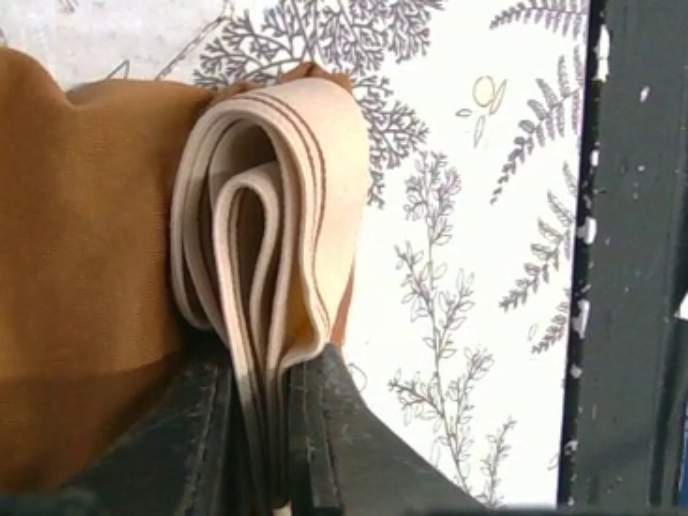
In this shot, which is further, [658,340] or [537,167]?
[658,340]

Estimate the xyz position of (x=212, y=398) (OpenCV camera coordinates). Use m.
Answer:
(-0.018, 0.019, 0.107)

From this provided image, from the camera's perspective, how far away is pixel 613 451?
25.7 centimetres

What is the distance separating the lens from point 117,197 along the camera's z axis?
0.411 ft

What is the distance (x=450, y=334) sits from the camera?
0.208m

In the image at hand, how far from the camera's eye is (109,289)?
12.6 cm

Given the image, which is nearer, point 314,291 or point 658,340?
point 314,291

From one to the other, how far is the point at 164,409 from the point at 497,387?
0.446 feet

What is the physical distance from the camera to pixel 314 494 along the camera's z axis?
0.077 m

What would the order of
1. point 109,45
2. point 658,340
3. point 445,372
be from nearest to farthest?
point 109,45 < point 445,372 < point 658,340

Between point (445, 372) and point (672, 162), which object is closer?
point (445, 372)

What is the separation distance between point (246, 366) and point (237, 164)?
3.2cm

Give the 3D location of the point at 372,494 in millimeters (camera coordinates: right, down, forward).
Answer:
(2, 23, 77)

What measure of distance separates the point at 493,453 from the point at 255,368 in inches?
4.74

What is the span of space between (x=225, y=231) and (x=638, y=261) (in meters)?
0.165

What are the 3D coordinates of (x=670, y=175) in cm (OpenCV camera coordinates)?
(9.8, -2.5, 25.2)

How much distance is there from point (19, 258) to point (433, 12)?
0.112m

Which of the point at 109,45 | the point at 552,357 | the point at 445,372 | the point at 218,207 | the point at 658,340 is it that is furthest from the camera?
the point at 658,340

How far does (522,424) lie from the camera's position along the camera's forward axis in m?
0.230

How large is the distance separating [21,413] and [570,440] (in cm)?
17.0

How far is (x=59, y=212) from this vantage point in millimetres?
123

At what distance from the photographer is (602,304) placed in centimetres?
24.2

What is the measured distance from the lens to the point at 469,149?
20.2cm
